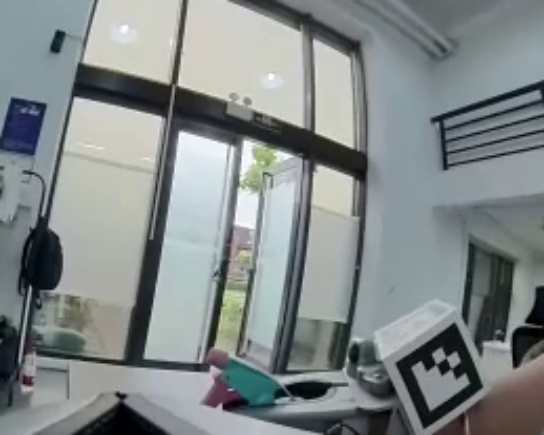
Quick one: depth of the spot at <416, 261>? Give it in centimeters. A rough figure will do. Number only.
421

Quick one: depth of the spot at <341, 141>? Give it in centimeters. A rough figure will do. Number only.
408

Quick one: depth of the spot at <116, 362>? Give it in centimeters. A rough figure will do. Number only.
228

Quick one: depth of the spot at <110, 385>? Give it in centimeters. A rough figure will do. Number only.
55

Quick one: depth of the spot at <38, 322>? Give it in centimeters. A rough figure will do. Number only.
195

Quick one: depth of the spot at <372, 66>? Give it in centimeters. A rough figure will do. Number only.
430

